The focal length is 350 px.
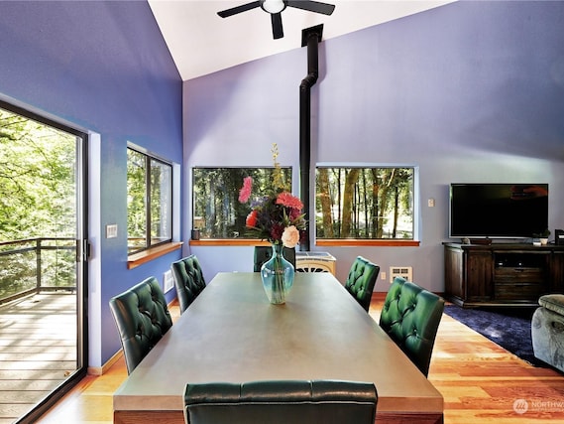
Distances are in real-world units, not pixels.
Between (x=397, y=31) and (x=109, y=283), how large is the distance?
468 centimetres

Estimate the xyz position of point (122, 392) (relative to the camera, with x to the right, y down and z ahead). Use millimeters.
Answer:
(-437, 494, 936)

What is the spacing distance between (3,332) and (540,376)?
3.77m

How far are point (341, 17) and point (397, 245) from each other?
3.00m

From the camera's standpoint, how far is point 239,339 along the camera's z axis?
1.33m

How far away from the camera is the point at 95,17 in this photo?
2.41m

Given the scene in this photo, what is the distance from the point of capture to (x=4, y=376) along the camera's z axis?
2135 mm

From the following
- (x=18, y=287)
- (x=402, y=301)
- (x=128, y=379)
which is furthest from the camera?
(x=18, y=287)

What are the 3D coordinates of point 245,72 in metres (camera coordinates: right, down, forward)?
(-0.51, -1.90, 4.75)

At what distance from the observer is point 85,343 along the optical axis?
2511 millimetres

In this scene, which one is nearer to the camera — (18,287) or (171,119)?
(18,287)

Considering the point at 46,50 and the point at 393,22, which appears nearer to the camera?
the point at 46,50

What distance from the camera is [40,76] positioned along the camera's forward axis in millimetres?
1855

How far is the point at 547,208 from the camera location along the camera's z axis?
4.68 meters

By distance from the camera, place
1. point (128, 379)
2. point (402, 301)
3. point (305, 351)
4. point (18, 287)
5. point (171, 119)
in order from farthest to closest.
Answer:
point (171, 119) > point (18, 287) > point (402, 301) > point (305, 351) > point (128, 379)

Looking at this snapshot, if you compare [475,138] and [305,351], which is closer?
[305,351]

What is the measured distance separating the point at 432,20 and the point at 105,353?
541 centimetres

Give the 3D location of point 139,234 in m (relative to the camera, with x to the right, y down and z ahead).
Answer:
(-1.50, 0.24, 3.61)

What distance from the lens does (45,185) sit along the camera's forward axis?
2.19 meters

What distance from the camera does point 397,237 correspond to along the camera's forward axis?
497 centimetres

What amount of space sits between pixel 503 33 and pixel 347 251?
11.8 ft

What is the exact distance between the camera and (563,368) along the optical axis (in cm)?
262

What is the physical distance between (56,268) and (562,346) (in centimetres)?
365
